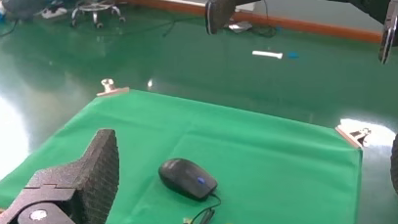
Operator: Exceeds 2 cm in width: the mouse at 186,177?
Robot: yes
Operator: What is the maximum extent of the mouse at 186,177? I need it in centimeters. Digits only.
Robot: 10
